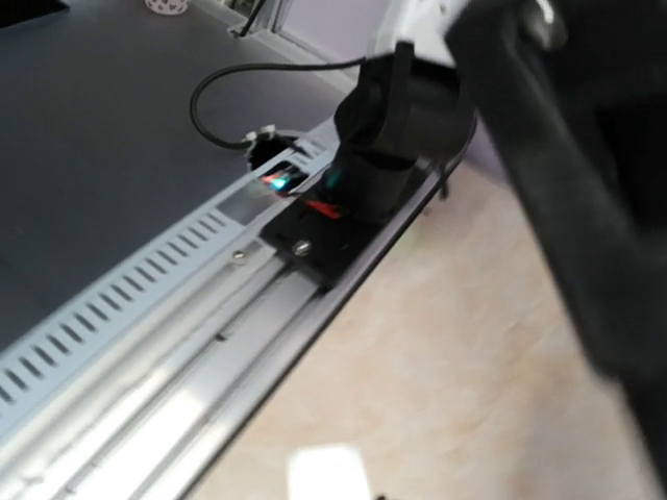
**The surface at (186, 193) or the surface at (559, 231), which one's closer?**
surface at (559, 231)

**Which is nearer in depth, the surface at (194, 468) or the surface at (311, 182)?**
surface at (194, 468)

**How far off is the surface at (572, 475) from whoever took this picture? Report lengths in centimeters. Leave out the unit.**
34.0

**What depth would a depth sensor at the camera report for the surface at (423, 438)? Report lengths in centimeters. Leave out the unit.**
32.8

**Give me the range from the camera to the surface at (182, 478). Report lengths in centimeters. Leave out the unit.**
26.7

